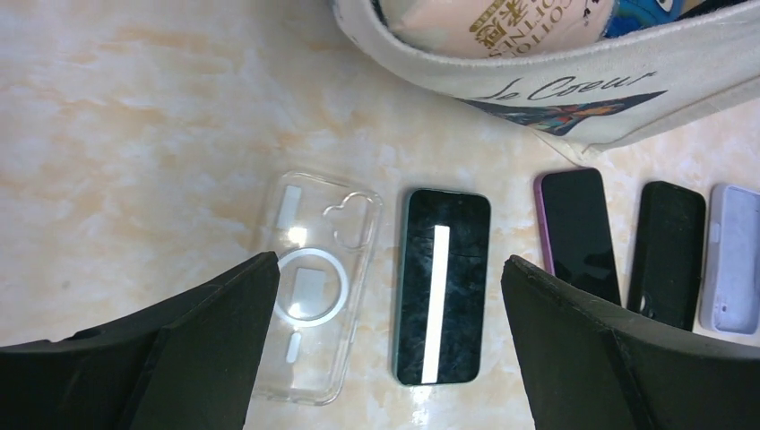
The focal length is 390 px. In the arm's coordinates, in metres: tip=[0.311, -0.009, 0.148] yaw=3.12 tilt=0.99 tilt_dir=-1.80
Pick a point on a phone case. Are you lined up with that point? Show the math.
Phone case: at (323, 214)
Going straight down, the gripper lands at: (330, 258)
Gap right in the picture: about -0.006 m
Gap up in the picture: about 0.031 m
Picture right, in the arm's axes = (cos(yaw), sin(yaw)) = (cos(3.12), sin(3.12)) = (-1.000, 0.022)
Picture up, in the arm's axes = (-sin(yaw), cos(yaw)) = (-0.022, -1.000)
Move = gap right * picture right + gap up * picture up = -0.006 * (-1.000, 0.022) + 0.031 * (-0.022, -1.000) = (0.005, -0.031) m
Target = tip + move = (0.311, -0.009) + (0.005, -0.031) = (0.316, -0.040) m
Length of the move = sqrt(0.005^2 + (-0.031)^2) = 0.031 m
Lined up (within 0.02 m)? 0.031 >= 0.02, so no
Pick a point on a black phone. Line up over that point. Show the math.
Black phone: at (447, 223)
Going straight down, the gripper lands at: (330, 258)
Gap right in the picture: about 0.087 m
Gap up in the picture: about 0.027 m
Picture right, in the arm's axes = (cos(yaw), sin(yaw)) = (cos(3.12), sin(3.12)) = (-1.000, 0.022)
Picture up, in the arm's axes = (-sin(yaw), cos(yaw)) = (-0.022, -1.000)
Move = gap right * picture right + gap up * picture up = 0.087 * (-1.000, 0.022) + 0.027 * (-0.022, -1.000) = (-0.088, -0.025) m
Target = tip + move = (0.311, -0.009) + (-0.088, -0.025) = (0.223, -0.034) m
Length of the move = sqrt((-0.088)^2 + (-0.025)^2) = 0.091 m
Already lined up (within 0.02 m)? 0.091 >= 0.02, so no
